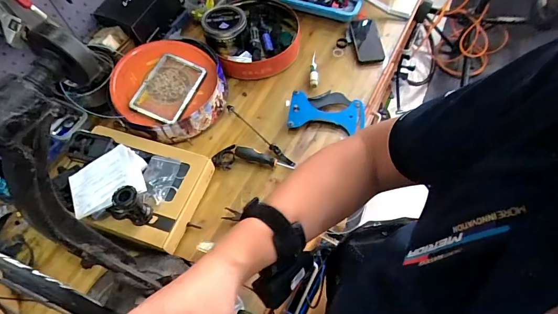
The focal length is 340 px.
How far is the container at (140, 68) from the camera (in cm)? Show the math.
Opposite edges: (108, 89), (226, 89)
Actual span ~ 30.3 cm
Span in the image = 226 - 108 = 118 px
Depth = focal length * actual span / span in the image = 340 * 30.3 / 118 = 87.3 cm
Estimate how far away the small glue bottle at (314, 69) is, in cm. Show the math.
Opposite edges: (314, 52), (314, 88)
Actual span ~ 10.3 cm
Span in the image = 88 - 52 = 36 px
Depth = focal length * actual span / span in the image = 340 * 10.3 / 36 = 97.3 cm
